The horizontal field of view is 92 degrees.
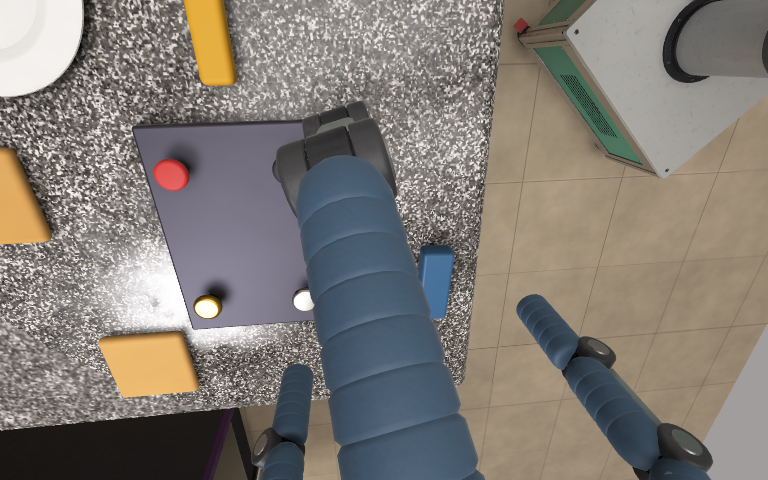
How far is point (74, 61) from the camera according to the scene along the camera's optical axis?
30.2cm

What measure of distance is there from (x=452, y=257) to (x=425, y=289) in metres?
0.047

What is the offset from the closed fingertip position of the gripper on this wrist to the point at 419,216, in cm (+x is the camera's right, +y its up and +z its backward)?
(3.3, 4.6, -21.9)

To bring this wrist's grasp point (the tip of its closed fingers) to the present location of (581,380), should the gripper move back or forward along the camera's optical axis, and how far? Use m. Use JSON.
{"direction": "back", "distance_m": 0.035}

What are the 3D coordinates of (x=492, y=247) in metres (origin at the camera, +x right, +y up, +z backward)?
(0.439, -0.030, -1.494)

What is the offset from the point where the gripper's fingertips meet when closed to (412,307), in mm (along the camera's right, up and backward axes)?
(-2, 12, 129)

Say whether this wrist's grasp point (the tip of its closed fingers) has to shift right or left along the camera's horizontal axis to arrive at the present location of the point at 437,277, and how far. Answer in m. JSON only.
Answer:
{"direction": "right", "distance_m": 0.053}

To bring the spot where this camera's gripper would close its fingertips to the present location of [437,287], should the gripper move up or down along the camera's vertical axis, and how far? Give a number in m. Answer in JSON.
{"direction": "down", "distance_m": 0.032}

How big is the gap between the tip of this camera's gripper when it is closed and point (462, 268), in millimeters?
267

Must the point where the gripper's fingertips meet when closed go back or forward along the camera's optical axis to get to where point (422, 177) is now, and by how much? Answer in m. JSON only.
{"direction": "forward", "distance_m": 0.200}

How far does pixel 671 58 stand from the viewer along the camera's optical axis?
0.925 meters

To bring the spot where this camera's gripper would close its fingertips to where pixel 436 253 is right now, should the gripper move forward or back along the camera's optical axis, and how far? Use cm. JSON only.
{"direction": "forward", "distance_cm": 21.5}

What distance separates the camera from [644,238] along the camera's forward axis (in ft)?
5.091

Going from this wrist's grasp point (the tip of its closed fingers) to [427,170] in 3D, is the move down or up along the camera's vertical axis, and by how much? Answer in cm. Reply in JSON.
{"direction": "up", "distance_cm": 9.1}

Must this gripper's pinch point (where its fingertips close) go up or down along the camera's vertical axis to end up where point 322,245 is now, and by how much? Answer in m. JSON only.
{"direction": "up", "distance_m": 0.020}

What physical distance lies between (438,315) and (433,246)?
82mm

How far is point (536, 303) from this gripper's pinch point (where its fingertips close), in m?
0.069

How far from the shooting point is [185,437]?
1405 mm

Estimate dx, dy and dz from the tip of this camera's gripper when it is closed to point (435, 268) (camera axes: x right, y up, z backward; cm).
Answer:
(5.0, -1.0, -22.1)

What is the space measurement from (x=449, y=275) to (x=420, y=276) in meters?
0.031
